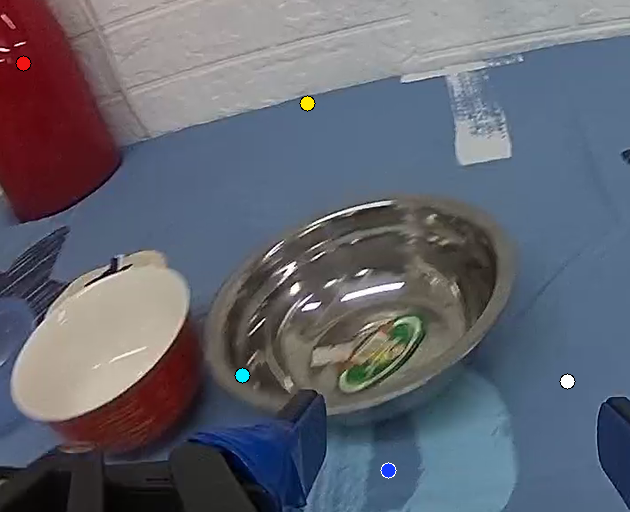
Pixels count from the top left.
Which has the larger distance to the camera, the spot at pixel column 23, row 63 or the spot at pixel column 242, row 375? The spot at pixel column 23, row 63
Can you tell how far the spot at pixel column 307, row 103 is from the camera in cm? About 64.2 cm
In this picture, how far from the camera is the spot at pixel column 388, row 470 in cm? About 26.9 cm
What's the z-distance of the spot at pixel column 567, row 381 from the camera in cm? About 27.1 cm
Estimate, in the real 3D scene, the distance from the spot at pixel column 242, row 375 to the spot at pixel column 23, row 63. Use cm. About 46.6 cm
